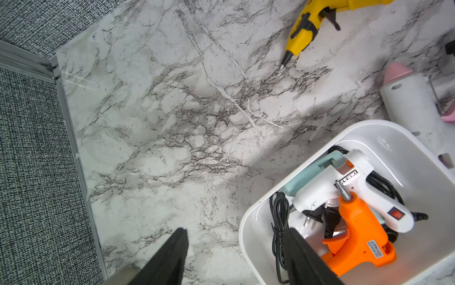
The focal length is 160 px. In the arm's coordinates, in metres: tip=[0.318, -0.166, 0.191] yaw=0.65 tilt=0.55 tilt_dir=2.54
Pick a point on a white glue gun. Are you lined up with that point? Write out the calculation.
White glue gun: at (345, 182)
Going straight down, the gripper lands at: (253, 182)
Offset right in the picture ≈ 0.113 m
Offset up in the picture ≈ 0.013 m
Picture right, in the arm's axes = (cos(yaw), sin(yaw)) = (cos(0.65), sin(0.65)) = (0.796, 0.605)
Picture up, in the arm's axes = (-sin(yaw), cos(yaw)) = (-0.605, 0.796)
Move = offset right * picture right + offset up * picture up = 0.113 * (0.796, 0.605) + 0.013 * (-0.605, 0.796) = (0.082, 0.079) m
Goal = tip + move = (0.318, -0.166) + (0.082, 0.079) = (0.400, -0.087) m
Length of the move = sqrt(0.082^2 + 0.079^2) = 0.114 m
Lined up (within 0.02 m)? 0.114 >= 0.02, so no
